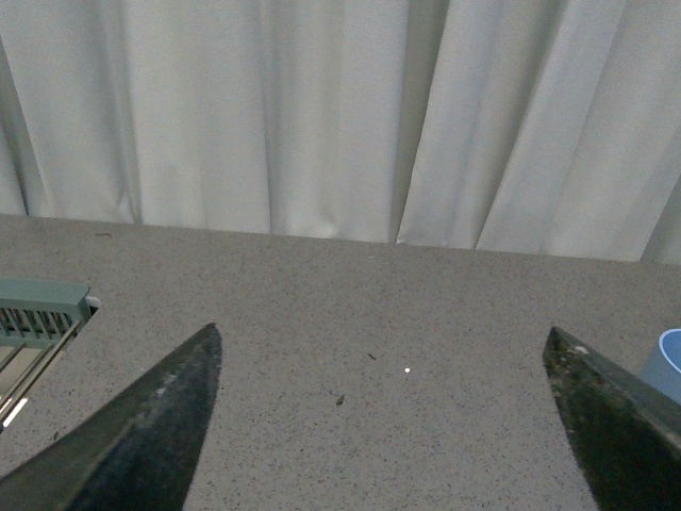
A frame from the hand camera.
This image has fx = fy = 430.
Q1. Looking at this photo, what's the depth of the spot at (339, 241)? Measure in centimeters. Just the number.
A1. 67.2

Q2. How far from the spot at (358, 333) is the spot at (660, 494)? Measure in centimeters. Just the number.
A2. 43.3

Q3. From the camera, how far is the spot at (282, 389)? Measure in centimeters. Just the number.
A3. 42.4

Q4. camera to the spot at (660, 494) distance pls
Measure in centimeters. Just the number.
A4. 6.9

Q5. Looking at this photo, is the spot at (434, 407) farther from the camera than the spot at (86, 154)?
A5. No.

